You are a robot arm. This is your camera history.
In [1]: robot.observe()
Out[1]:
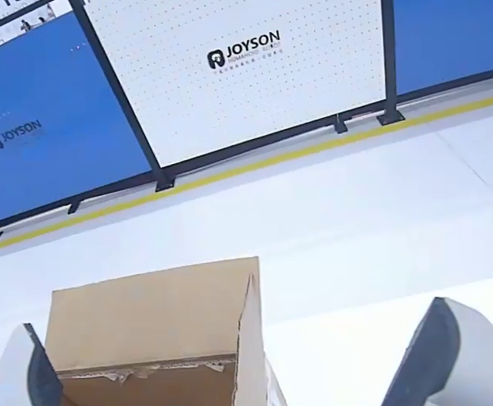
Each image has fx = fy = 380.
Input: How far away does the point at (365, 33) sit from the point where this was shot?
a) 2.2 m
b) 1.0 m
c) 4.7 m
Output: a) 2.2 m
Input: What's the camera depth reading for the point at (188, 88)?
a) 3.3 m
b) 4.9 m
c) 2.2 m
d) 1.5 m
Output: c) 2.2 m
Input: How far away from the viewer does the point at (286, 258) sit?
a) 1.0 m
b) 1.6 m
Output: b) 1.6 m
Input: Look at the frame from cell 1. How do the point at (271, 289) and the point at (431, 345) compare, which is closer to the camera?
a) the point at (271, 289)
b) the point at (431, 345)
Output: b) the point at (431, 345)
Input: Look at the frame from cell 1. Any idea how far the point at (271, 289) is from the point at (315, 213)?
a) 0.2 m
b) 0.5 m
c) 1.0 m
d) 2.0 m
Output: b) 0.5 m
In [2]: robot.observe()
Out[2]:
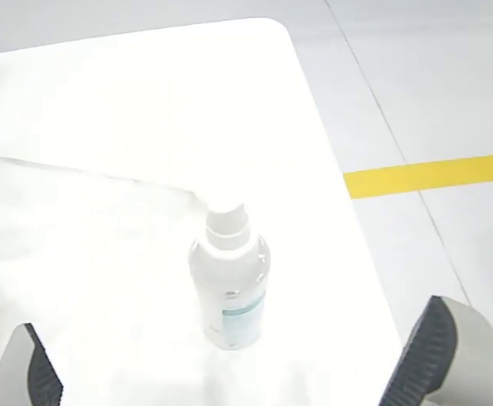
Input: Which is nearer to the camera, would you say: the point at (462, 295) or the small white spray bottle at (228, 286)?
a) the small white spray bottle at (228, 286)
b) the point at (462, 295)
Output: a) the small white spray bottle at (228, 286)
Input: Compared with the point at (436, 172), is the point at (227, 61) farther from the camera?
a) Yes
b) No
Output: b) No
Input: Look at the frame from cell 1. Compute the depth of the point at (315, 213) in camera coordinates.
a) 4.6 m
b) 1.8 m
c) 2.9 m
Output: b) 1.8 m
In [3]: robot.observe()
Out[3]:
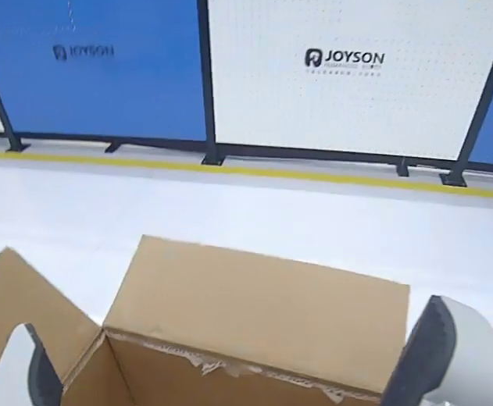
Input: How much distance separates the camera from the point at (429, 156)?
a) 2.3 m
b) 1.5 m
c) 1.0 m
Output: a) 2.3 m
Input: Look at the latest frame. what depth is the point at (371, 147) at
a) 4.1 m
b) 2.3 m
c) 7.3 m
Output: b) 2.3 m
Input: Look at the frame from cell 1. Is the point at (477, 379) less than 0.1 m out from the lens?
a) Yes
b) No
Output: a) Yes
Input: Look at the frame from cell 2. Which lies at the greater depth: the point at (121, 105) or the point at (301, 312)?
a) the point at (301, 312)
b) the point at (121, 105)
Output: b) the point at (121, 105)
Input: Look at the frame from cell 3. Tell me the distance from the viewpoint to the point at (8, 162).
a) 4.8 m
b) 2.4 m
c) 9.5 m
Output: b) 2.4 m
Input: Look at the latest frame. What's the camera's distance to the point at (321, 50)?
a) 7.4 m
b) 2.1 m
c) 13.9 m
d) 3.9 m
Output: b) 2.1 m
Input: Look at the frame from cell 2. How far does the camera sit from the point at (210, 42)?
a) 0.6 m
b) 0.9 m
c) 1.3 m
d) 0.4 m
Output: d) 0.4 m
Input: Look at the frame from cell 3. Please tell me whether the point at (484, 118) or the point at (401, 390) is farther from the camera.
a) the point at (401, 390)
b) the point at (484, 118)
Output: b) the point at (484, 118)
